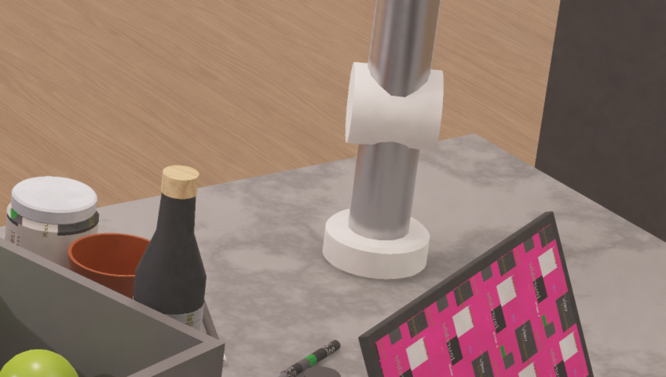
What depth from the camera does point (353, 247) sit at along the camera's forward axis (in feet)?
8.636

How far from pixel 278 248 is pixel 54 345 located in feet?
1.337

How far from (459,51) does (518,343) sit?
3045 millimetres

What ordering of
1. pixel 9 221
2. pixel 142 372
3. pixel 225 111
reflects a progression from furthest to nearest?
pixel 225 111 > pixel 9 221 > pixel 142 372

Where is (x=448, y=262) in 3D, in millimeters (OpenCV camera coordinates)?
(115, 74, 2700)

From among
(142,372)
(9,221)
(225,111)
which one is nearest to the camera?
(142,372)

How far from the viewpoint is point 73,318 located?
7.567ft

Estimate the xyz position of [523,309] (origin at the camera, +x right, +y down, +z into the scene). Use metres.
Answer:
(0.161, 0.102, 2.299)

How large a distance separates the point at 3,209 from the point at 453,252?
179.5 cm

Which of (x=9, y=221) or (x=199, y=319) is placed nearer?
(x=199, y=319)

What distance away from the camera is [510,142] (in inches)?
192.98

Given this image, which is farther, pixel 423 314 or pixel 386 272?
pixel 386 272

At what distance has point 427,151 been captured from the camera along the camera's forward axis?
2.956 meters

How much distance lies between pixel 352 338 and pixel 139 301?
30.9 centimetres

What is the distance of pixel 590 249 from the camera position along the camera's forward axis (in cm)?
276.8

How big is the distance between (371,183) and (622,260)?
0.296m

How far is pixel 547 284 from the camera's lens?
233.7cm

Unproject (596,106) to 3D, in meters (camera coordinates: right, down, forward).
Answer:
(0.339, -0.106, 3.510)

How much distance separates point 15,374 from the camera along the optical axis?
7.375ft

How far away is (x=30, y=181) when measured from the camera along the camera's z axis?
2508 mm

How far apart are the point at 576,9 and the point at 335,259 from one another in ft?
3.158

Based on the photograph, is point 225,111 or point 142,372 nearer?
point 142,372

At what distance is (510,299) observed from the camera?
2.283 meters
